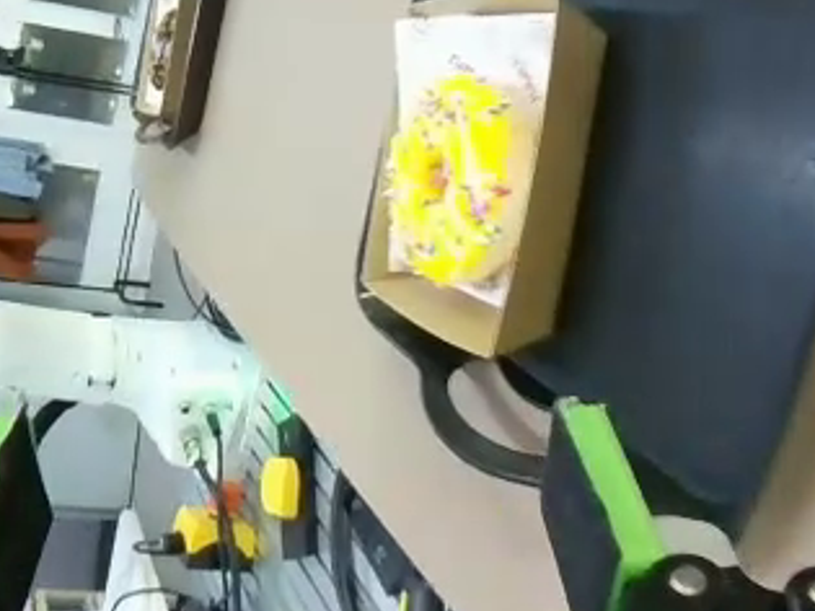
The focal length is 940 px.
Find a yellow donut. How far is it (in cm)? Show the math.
Pixel: (461, 159)
Endpoints: (439, 283), (474, 79)
Size in pixels = √((474 - 439)² + (283 - 79)²) = 207 px
True size ≈ 9.0 cm
Depth = focal length · true size / size in pixels = 940 · 9.0 / 207 = 40.9 cm
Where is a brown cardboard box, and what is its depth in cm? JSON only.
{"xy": [485, 330], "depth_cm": 37.1}
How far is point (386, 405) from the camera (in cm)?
50.5
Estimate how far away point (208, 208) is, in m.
0.88
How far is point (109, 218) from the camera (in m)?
4.42
